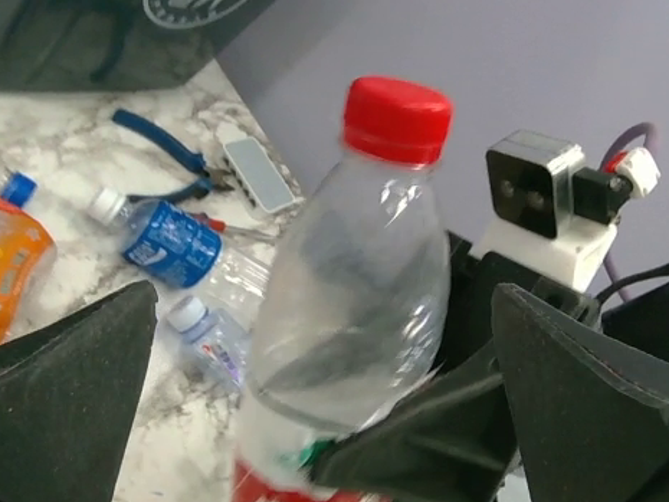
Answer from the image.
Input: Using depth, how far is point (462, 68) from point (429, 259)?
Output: 566 mm.
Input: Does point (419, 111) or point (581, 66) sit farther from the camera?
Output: Point (581, 66).
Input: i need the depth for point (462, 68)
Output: 682 mm.
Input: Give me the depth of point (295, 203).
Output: 769 mm.
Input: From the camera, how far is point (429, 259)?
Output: 180 mm.
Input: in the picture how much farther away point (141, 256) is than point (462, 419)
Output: 297 mm.
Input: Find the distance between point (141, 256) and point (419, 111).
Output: 410 mm.
